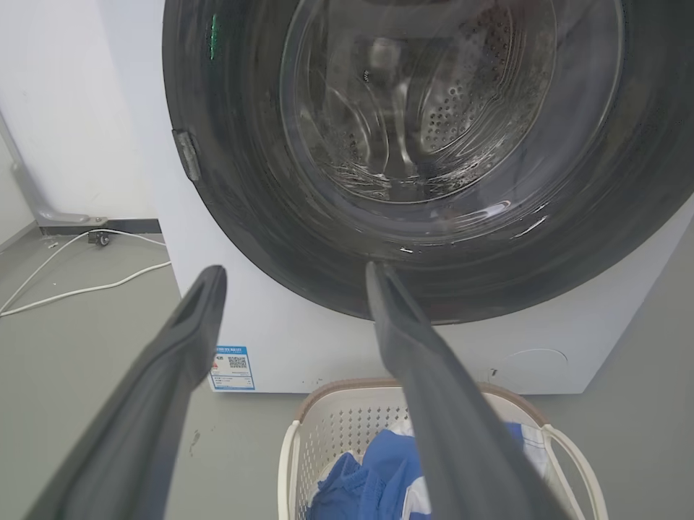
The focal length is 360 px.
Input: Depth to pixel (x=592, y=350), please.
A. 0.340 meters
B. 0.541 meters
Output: B
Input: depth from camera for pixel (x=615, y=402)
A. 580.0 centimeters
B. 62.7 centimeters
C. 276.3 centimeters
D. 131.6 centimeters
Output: B
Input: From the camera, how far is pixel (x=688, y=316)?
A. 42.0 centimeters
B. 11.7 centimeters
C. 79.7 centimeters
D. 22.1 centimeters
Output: C
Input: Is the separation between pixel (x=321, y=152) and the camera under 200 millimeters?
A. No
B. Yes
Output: A
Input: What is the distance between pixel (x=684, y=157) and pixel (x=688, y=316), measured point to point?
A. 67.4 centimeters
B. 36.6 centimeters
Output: A
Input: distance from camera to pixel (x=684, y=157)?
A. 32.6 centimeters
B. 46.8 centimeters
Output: A
